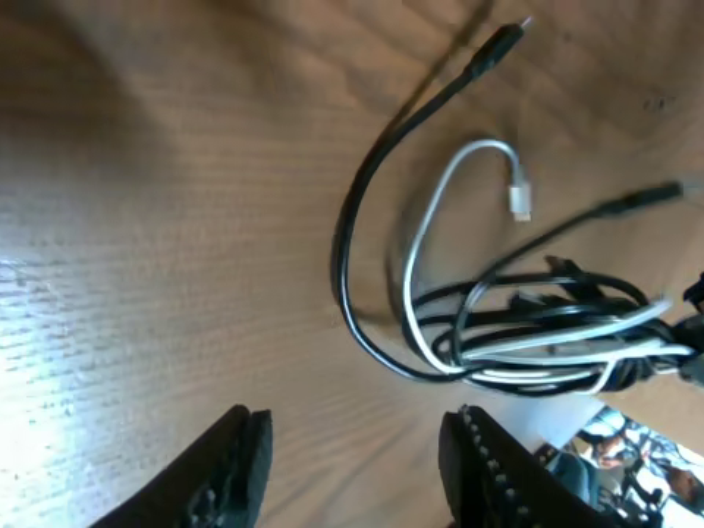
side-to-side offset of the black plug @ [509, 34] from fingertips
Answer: right 6.4 cm
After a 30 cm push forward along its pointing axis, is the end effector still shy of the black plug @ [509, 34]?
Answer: no
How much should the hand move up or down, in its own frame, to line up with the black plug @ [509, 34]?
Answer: up 7.1 cm
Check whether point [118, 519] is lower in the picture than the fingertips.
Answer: yes
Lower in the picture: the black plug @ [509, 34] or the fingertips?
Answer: the fingertips
